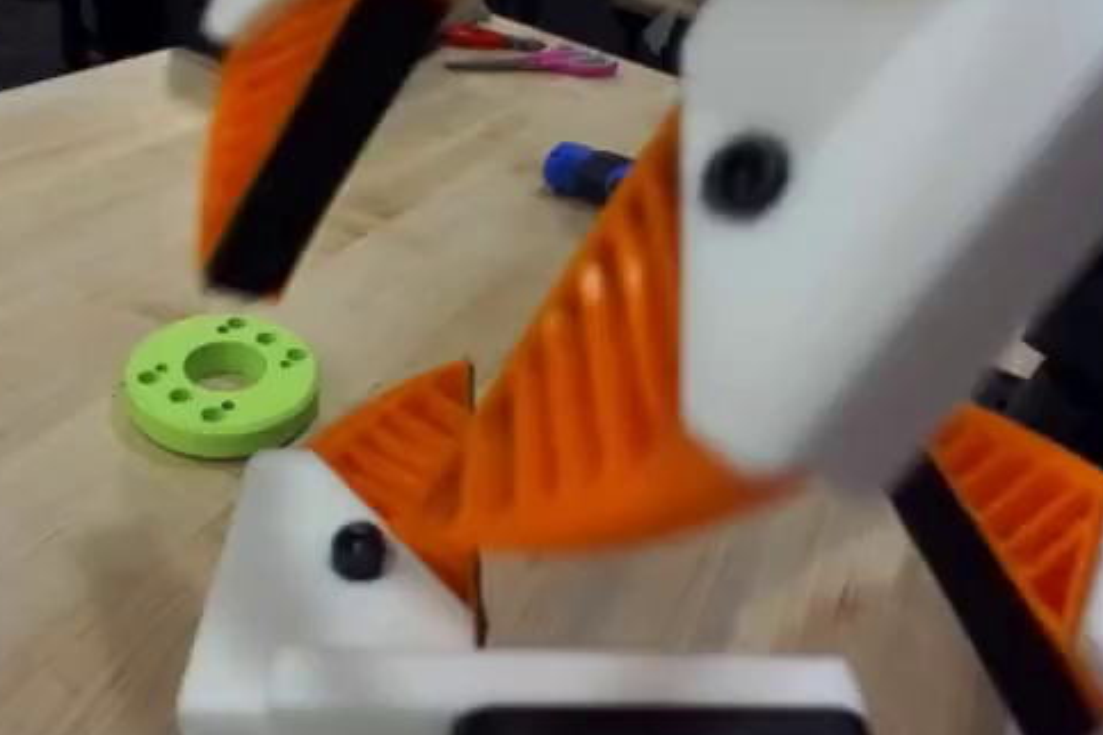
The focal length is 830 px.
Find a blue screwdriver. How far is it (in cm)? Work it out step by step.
Location: (585, 167)
Edges: (577, 199), (591, 146)
Apparent size = sqrt((591 - 577)**2 + (199 - 146)**2) = 55 px
True size ~ 4.1 cm
Distance = focal length * true size / apparent size = 830 * 4.1 / 55 = 61.9 cm
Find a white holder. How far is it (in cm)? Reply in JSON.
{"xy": [320, 606], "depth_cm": 11.3}
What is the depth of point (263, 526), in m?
0.124
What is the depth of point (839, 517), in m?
0.416
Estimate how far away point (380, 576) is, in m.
0.118
